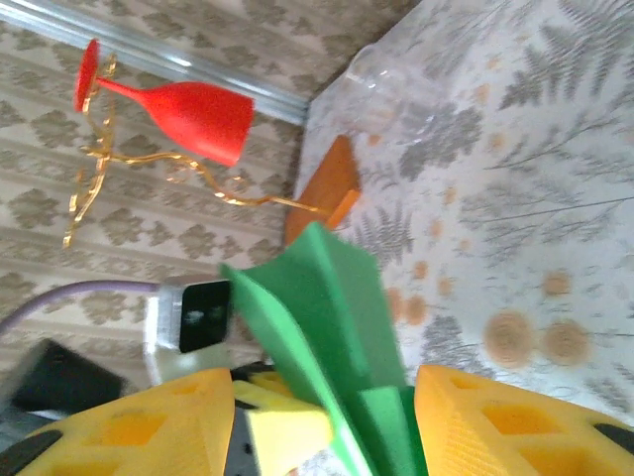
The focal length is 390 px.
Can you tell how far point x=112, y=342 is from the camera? 0.672 metres
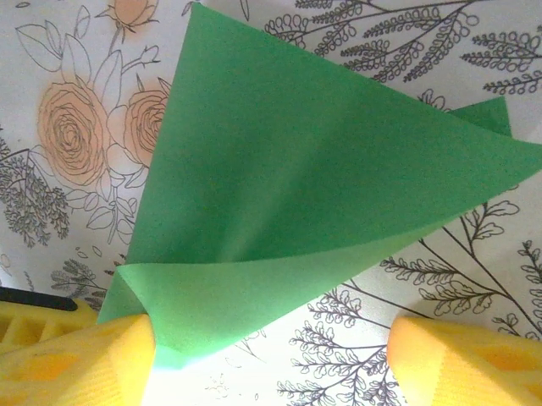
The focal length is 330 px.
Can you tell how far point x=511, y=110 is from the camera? 0.069 metres
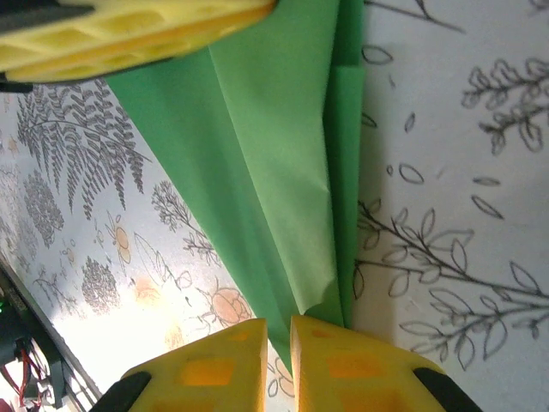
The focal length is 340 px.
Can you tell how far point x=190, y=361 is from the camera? 0.068 metres
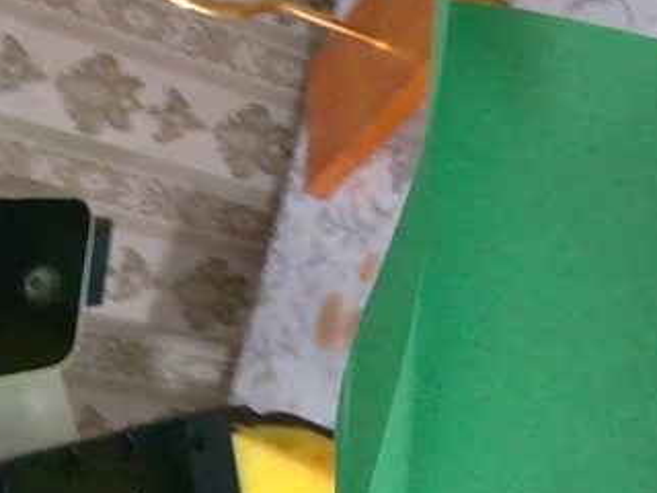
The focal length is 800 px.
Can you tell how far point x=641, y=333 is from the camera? 0.119 metres
